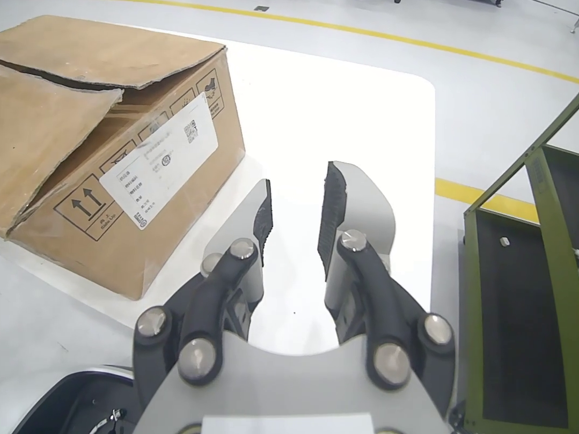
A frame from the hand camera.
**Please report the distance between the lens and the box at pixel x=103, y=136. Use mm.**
It's 186 mm away.

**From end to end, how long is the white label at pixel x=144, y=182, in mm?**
125 mm.

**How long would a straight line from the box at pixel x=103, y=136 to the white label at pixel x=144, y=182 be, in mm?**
It comes to 52 mm.

